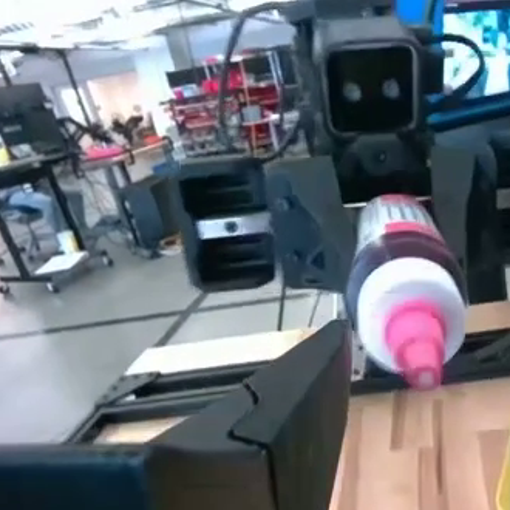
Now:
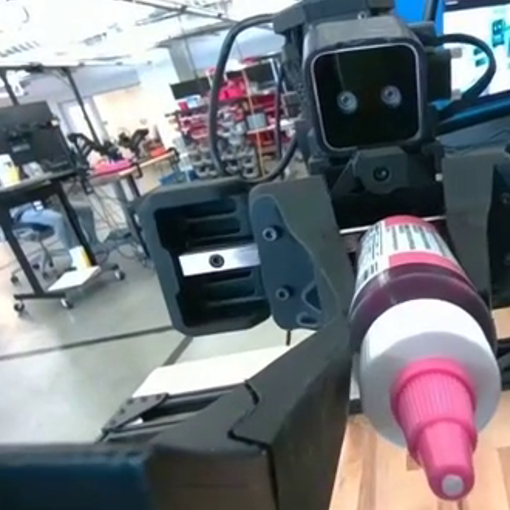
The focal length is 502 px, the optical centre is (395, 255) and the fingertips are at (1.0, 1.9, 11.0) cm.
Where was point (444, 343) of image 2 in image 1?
[426, 289]
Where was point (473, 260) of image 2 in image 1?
[454, 235]
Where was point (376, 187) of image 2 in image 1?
[375, 169]
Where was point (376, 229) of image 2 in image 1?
[373, 204]
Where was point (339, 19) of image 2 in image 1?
[345, 16]
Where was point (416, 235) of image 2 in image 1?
[407, 210]
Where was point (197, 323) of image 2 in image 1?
[212, 280]
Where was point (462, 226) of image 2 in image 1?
[446, 206]
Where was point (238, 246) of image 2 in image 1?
[251, 214]
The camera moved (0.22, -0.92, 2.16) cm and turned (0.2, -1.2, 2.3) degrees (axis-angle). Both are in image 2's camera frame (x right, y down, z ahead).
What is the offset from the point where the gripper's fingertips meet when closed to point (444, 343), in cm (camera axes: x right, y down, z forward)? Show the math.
Same point in image 1: (426, 289)
Lens distortion: small
Without the rotation = (426, 289) rotated by (-0.2, 1.2, -2.3) degrees = (438, 289)
Disparity in y = 289 − 343 = -54 px
Pixels from centre = 289 − 255 = 34 px
Depth = (focal length × move down − pixels from centre × move ahead) ÷ disparity = (502 × (-0.92) − 34 × 2.16) ÷ (-54) = (-461.84 − 73.44) ÷ (-54) = -535.28 ÷ (-54) = 9.9 cm
Right of the camera = (x − centre x) × depth ÷ focal length = (444 − 395) × 9.9 ÷ 502 = 1.0 cm
Down from the camera = (y − centre y) × depth ÷ focal length = (343 − 255) × 9.9 ÷ 502 = 1.7 cm
Offset = (right, down, depth) − fingertips = (1.0, 1.7, 9.9) − (1.0, 1.9, 11.0) = (0.0, -0.2, -1.1) cm
Between the fingers? yes
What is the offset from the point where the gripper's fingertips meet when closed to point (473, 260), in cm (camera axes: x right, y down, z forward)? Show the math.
Same point in image 1: (454, 235)
Lens distortion: small
Without the rotation = (454, 235) rotated by (-0.2, 1.2, -2.3) degrees = (464, 234)
Disparity in y = 234 − 260 = -26 px
Pixels from centre = 234 − 255 = -21 px
Depth = (focal length × move down − pixels from centre × move ahead) ÷ disparity = (502 × (-0.92) − (-21) × 2.16) ÷ (-26) = (-461.84 − (-45.36)) ÷ (-26) = -416.48 ÷ (-26) = 16.0 cm
Right of the camera = (x − centre x) × depth ÷ focal length = (473 − 395) × 16.0 ÷ 502 = 2.5 cm
Down from the camera = (y − centre y) × depth ÷ focal length = (260 − 255) × 16.0 ÷ 502 = 0.2 cm
Offset = (right, down, depth) − fingertips = (2.5, 0.2, 16.0) − (1.0, 1.9, 11.0) = (1.5, -1.7, 5.0) cm
Between the fingers? no
